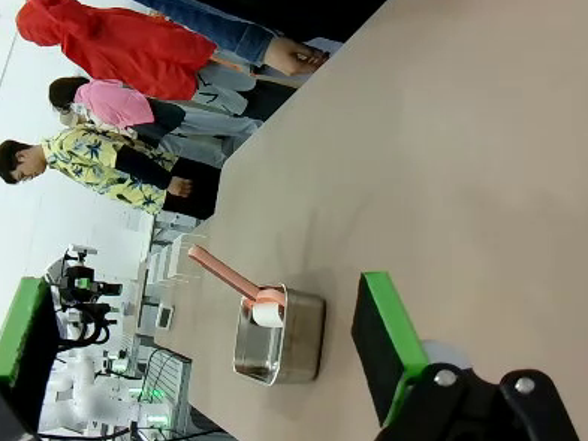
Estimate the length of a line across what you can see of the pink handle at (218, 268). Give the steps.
Real size ~ 10.7 cm
Edge pixels: (190, 249), (256, 295)
Apparent size = sqrt((256 - 190)**2 + (295 - 249)**2) = 80 px
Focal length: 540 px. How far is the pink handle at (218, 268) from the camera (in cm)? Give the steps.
Distance from the camera = focal length * real size / apparent size = 540 * 10.7 / 80 = 72.2 cm
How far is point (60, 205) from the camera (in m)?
4.54
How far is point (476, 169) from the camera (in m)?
0.42
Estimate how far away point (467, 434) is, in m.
0.10
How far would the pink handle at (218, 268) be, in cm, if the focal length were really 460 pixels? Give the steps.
Distance from the camera = focal length * real size / apparent size = 460 * 10.7 / 80 = 61.5 cm
